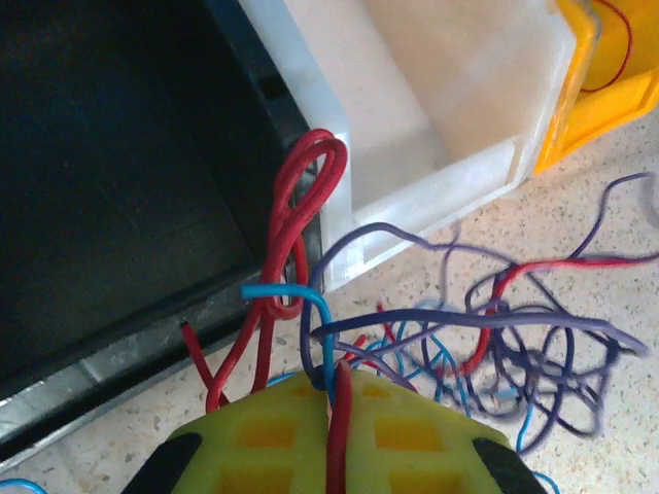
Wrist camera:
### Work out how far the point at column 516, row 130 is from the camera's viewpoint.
17.7 cm

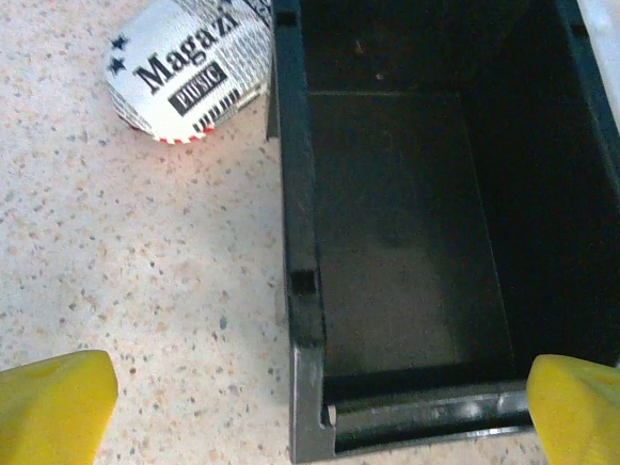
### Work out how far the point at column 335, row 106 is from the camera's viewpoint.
21.8 cm

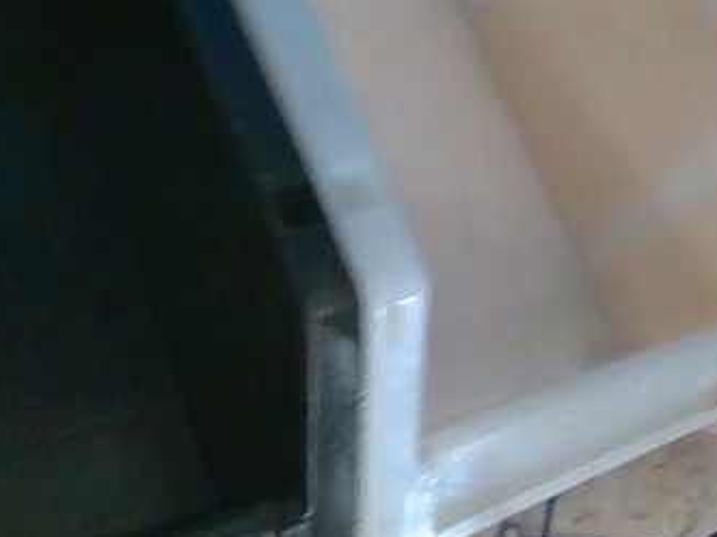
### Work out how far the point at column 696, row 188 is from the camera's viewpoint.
20.1 cm

